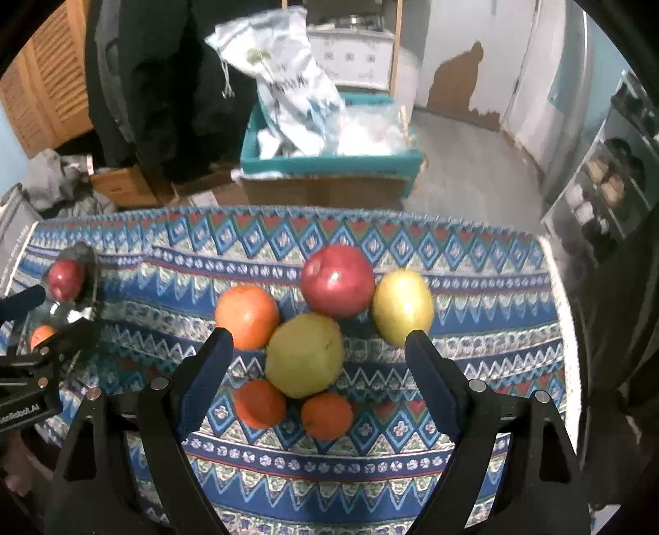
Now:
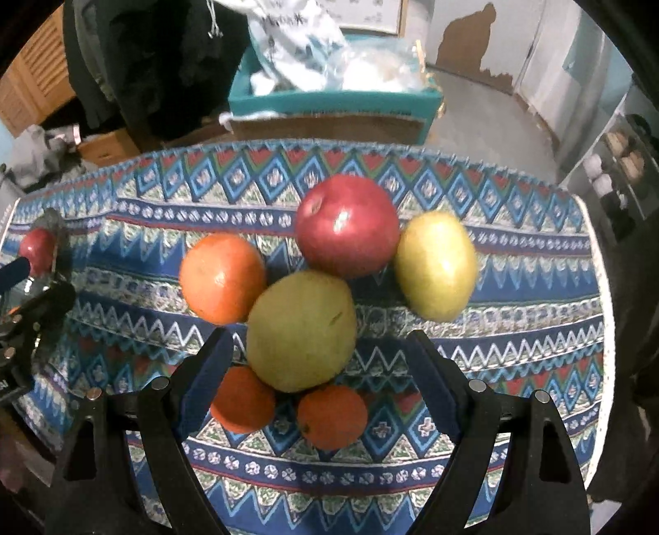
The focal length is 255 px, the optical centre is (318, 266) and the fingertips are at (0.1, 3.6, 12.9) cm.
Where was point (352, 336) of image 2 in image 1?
[341, 359]
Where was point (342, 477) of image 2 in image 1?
[335, 467]
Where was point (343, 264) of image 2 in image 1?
[334, 309]
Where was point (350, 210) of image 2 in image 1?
[339, 272]
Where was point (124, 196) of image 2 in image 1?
[158, 244]
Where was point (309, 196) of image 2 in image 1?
[311, 261]
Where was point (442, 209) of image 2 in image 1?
[413, 263]
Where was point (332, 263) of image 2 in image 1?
[326, 308]
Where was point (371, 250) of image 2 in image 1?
[354, 300]
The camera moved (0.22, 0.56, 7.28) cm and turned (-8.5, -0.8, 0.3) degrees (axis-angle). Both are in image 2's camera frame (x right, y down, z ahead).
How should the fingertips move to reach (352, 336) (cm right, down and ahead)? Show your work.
Match in image 1: (341, 359)
Lens distortion: too large to triangulate
Estimated depth ≈ 14.1 cm
Right of the camera = (x − centre x) × depth / focal length = (352 − 318) × 14.1 / 255 = 1.9 cm
Down from the camera = (y − centre y) × depth / focal length = (336 − 266) × 14.1 / 255 = 3.9 cm
From the fingertips = (right, down, depth) − fingertips = (1.9, 3.9, 14.1) − (0.1, 3.6, 12.9) = (1.8, 0.3, 1.2) cm
Would closing now pinch that exact spot? maybe
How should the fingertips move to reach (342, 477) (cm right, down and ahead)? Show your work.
Match in image 1: (335, 467)
Lens distortion: noticeable, but triangulation still works here
Corrected for the turn = (335, 467) rotated by (8.5, 0.8, -0.3) degrees = (338, 412)
Disparity in y = 412 − 477 = -65 px
Pixels from centre = 412 − 266 = 146 px
Depth = (focal length × move down − pixels from centre × move ahead) / disparity = (255 × 0.56 − 146 × 7.28) / (-65) = (142.8 − 1062.88) / (-65) = -920.08 / (-65) = 14.2 cm
Right of the camera ≈ 1.8 cm
Down from the camera ≈ 15.9 cm
From the fingertips = (right, down, depth) − fingertips = (1.8, 15.9, 14.2) − (0.1, 3.6, 12.9) = (1.7, 12.3, 1.3) cm
Would closing now pinch that exact spot? no
